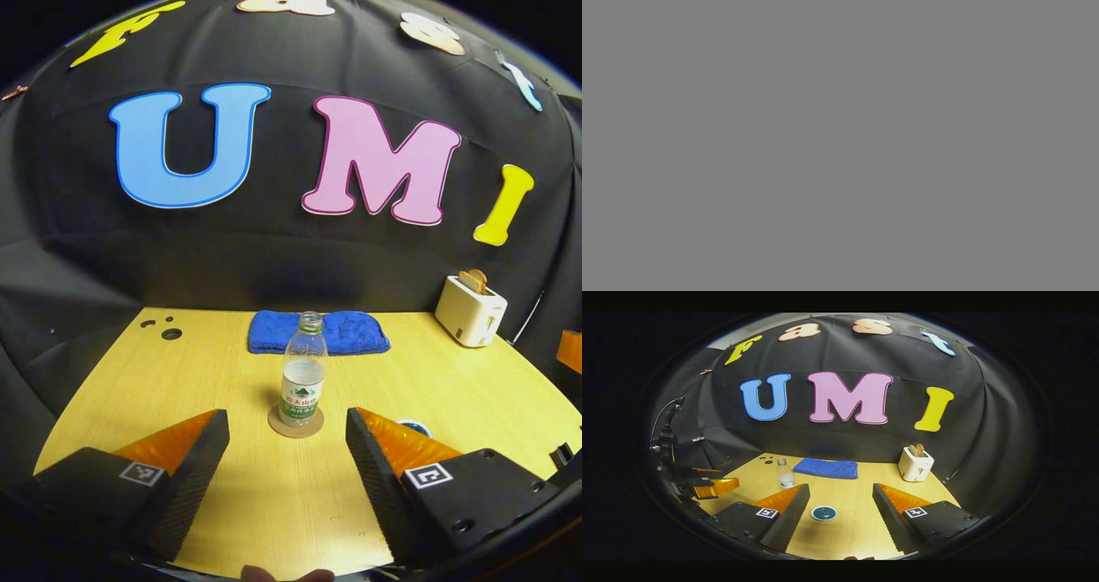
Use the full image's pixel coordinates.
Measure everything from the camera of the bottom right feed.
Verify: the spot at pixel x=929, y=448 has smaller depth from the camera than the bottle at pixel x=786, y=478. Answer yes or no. No.
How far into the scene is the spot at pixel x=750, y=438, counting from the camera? 63.7 cm.
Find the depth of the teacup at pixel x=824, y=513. 37.0 cm.
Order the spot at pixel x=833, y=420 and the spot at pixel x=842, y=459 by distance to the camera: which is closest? The spot at pixel x=833, y=420.
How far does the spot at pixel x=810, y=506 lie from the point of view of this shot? 42.1 cm.
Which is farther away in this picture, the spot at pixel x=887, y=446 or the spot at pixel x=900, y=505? The spot at pixel x=887, y=446.
